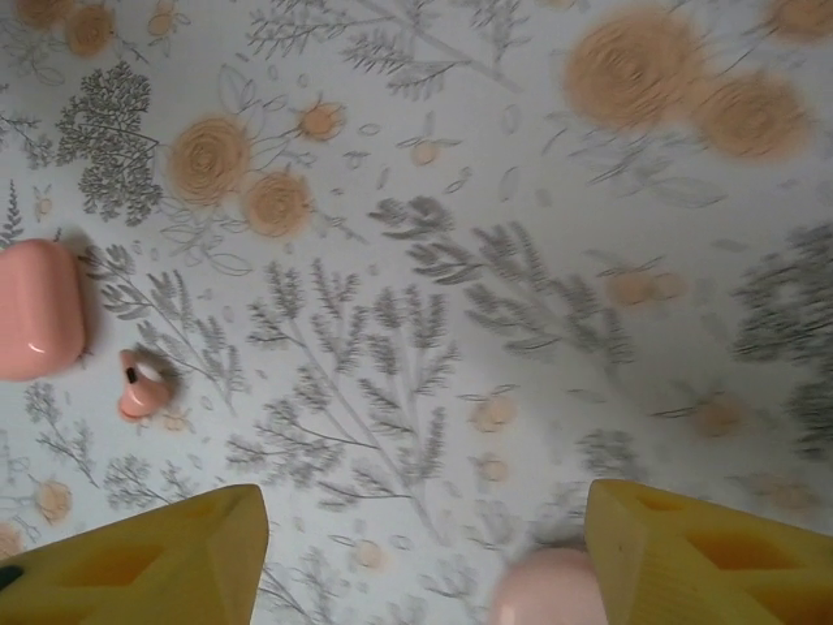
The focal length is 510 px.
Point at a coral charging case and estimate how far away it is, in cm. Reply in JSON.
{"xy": [42, 313], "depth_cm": 20.9}
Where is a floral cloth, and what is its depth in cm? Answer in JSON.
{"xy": [452, 261], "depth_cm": 18.6}
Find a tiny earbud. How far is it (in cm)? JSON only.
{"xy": [146, 396], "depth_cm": 19.9}
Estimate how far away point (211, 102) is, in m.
0.22
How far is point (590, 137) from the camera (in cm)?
17.9
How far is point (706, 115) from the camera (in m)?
0.17
